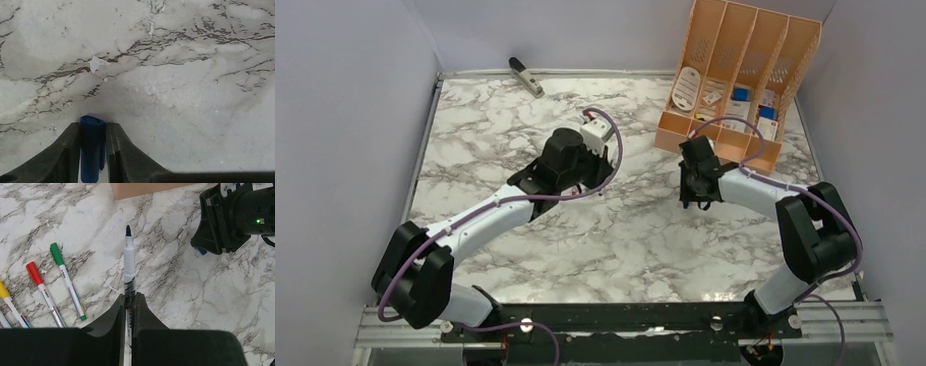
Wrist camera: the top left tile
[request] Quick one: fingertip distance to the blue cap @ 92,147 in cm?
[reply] 1.1cm
